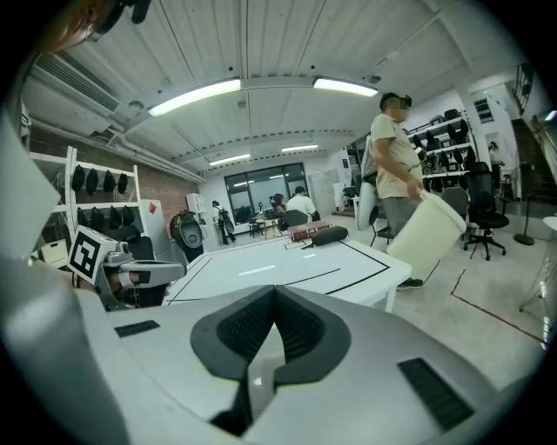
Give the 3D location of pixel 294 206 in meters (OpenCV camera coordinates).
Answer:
(0.279, -0.242, 2.328)

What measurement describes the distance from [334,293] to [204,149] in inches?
162.16

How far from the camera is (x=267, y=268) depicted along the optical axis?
454 millimetres

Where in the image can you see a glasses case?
[329, 235]

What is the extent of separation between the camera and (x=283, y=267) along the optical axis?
1.438 ft

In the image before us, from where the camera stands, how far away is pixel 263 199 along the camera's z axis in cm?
436.1

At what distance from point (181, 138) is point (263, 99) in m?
1.960

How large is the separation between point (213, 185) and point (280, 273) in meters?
4.609

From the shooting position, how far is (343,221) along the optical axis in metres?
3.866

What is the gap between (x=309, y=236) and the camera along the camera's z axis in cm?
66.4

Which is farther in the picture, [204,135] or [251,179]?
[251,179]

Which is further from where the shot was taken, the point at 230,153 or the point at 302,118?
the point at 230,153

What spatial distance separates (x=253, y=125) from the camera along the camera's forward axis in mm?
2687

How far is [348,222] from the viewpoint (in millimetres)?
3583

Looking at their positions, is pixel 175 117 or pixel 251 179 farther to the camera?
pixel 251 179

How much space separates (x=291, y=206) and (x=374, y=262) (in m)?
2.068

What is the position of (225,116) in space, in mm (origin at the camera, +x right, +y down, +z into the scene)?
(-1052, -2044, 2106)

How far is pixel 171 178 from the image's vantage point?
120.92 inches
